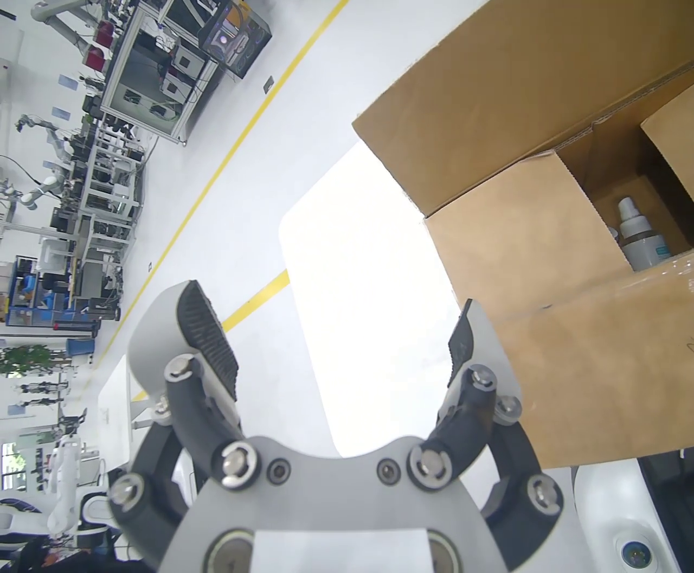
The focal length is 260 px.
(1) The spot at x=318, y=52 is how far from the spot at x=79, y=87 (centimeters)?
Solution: 478
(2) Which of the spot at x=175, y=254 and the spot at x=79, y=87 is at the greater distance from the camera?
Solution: spot at x=79, y=87
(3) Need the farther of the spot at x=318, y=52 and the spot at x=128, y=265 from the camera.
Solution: spot at x=128, y=265
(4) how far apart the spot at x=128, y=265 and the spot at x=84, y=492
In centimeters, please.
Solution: 389
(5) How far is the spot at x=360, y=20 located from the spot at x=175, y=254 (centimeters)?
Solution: 267
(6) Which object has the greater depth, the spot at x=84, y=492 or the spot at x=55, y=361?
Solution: spot at x=55, y=361
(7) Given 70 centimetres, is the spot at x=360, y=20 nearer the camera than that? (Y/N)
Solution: N
